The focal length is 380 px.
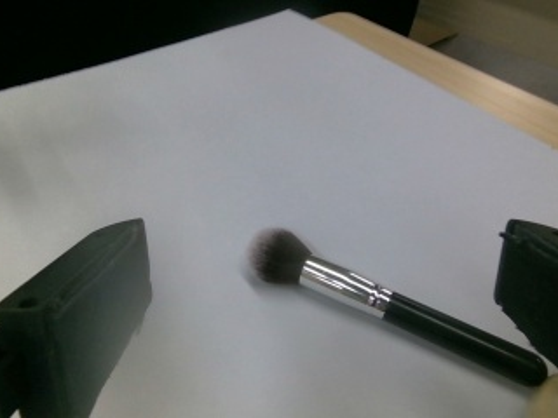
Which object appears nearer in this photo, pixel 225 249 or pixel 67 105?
pixel 225 249

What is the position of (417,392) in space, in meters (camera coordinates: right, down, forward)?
(0.068, 0.090, 0.183)

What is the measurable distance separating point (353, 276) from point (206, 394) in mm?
97

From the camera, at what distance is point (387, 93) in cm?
37.1

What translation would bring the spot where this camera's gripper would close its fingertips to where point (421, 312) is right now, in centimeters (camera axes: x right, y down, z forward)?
(6.2, 4.8, 8.3)

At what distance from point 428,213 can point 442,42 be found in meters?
1.86

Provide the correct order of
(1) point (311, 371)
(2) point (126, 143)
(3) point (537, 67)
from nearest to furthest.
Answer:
(1) point (311, 371) < (2) point (126, 143) < (3) point (537, 67)

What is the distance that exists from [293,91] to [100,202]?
0.695ft

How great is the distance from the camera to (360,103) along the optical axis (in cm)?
36.1

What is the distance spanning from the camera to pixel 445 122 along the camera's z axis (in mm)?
333

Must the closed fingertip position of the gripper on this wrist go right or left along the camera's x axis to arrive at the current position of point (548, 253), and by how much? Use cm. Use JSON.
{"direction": "right", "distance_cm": 4.0}

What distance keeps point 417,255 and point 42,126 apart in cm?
35.5

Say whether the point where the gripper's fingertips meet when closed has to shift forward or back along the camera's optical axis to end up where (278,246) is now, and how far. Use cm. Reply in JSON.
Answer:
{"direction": "forward", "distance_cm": 10.6}

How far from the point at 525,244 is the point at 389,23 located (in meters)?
1.36

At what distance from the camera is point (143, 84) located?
41.0 centimetres

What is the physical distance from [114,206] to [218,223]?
0.08m

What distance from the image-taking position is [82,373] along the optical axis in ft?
0.22

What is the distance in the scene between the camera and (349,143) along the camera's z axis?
320 millimetres

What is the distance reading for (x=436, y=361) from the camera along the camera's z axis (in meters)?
0.19

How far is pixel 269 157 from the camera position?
313mm

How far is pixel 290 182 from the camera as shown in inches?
11.49

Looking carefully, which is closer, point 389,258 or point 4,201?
point 389,258

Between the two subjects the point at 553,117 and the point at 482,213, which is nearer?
the point at 482,213

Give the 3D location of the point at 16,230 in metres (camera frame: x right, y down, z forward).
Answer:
(-0.187, 0.016, 0.273)

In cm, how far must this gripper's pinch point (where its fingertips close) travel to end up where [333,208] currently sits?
16.1

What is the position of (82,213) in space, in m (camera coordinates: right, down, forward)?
(-0.144, 0.003, 0.282)

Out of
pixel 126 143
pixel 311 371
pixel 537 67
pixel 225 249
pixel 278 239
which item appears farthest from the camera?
pixel 537 67
